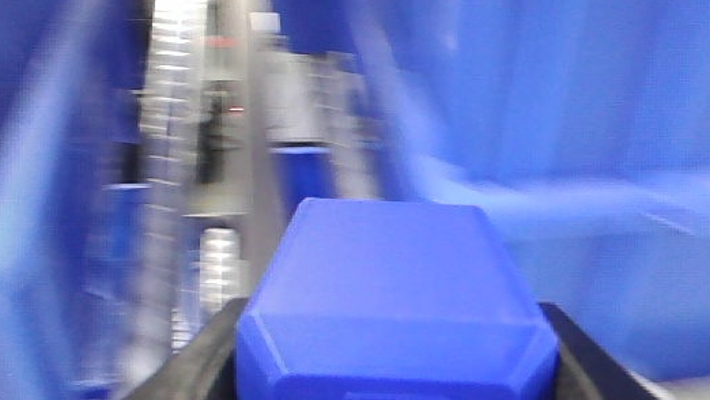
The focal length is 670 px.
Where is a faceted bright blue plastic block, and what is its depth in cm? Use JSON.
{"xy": [397, 346], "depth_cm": 8.7}
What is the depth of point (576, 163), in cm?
34.4
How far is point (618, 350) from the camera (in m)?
0.417
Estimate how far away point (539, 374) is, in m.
0.088
